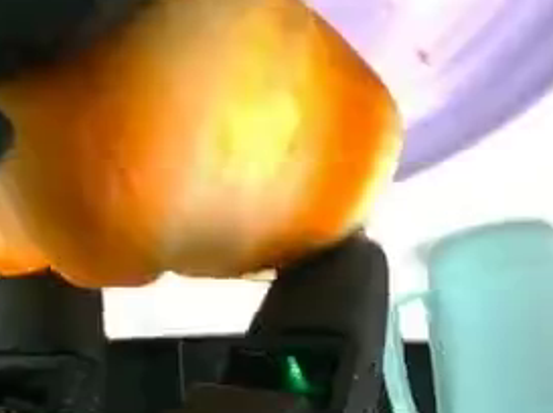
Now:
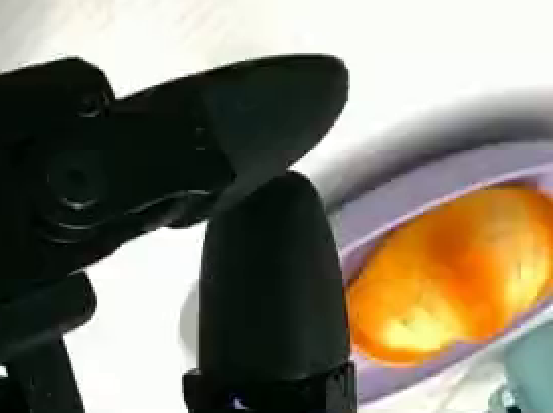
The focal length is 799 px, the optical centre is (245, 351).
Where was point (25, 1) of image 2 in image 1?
out of view
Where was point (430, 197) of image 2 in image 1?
out of view
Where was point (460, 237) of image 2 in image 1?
out of view
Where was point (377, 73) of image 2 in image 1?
out of view
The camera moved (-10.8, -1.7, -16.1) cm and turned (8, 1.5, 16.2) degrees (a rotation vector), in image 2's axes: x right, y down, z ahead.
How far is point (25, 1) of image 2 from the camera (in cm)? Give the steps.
In image 1: out of view, so can't triangulate
Depth by eye ≈ 16.5 cm
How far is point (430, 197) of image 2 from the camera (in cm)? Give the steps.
In image 1: out of view, so can't triangulate
Depth by eye ≈ 25.3 cm
